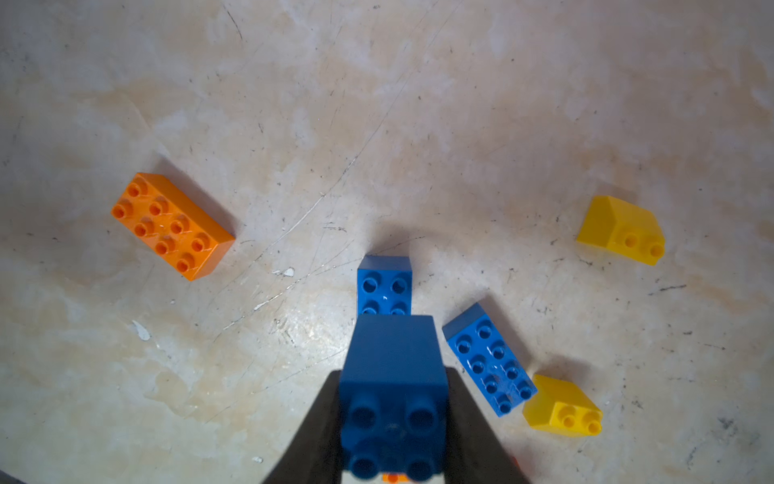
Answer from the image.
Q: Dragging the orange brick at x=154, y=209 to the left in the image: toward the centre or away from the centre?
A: away from the centre
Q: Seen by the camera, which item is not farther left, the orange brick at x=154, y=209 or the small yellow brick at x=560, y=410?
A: the small yellow brick
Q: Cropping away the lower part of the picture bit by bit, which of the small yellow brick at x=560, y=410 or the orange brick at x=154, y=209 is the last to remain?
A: the orange brick
